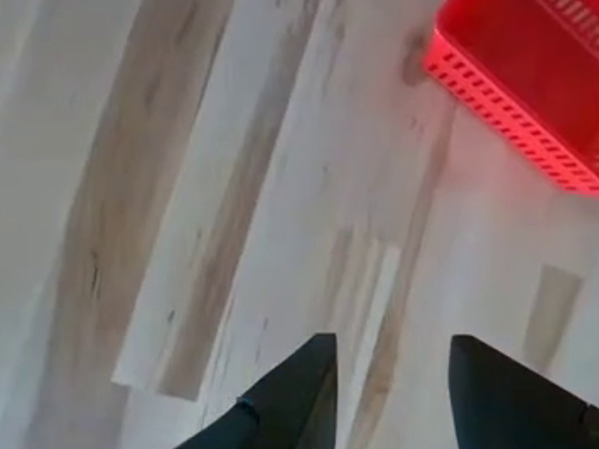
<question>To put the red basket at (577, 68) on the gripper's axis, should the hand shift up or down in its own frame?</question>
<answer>up</answer>
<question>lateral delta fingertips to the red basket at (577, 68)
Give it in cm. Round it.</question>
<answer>13 cm right</answer>
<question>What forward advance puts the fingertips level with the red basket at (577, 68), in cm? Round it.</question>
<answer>approx. 28 cm</answer>
